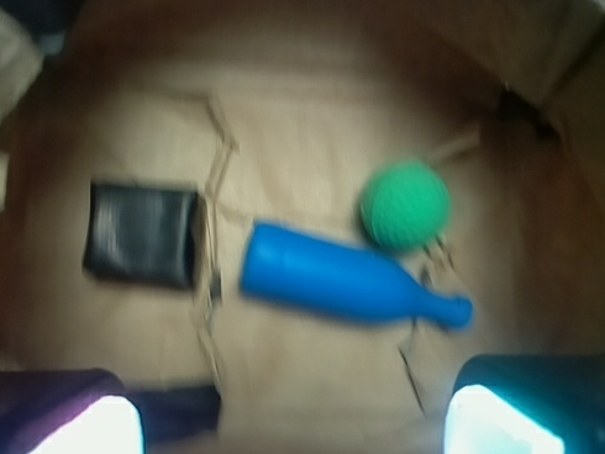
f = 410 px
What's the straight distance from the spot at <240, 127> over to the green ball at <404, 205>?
3.8 inches
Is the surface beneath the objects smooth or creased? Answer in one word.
Creased
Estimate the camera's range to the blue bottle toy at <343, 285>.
7.5 inches
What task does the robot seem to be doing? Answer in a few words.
Picking up objects
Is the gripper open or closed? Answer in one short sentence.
The gripper is open.
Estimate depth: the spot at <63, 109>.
8.1 inches
